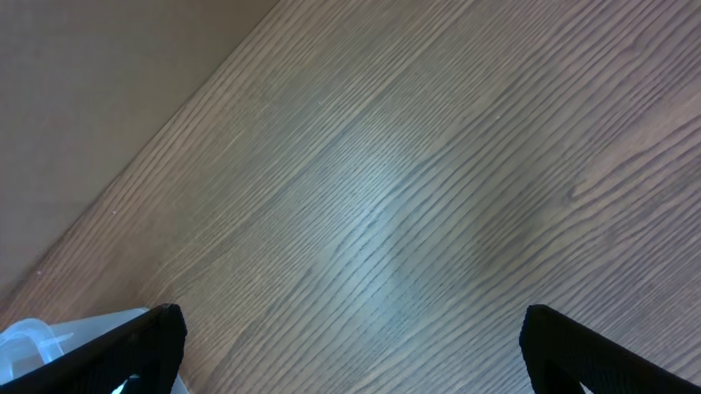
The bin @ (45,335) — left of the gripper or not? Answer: Yep
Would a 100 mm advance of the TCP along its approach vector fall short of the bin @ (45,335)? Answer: Yep
